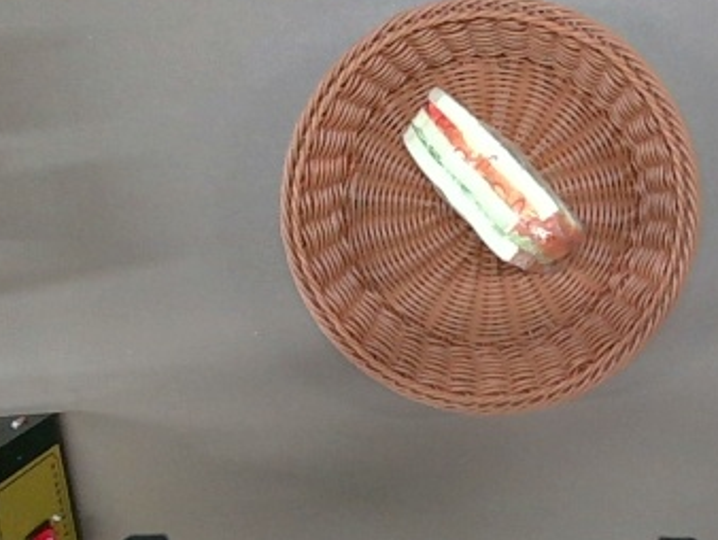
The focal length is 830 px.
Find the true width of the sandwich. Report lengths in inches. 2.1
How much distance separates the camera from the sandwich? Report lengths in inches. 20.7
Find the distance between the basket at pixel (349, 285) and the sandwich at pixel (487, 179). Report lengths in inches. 6.1
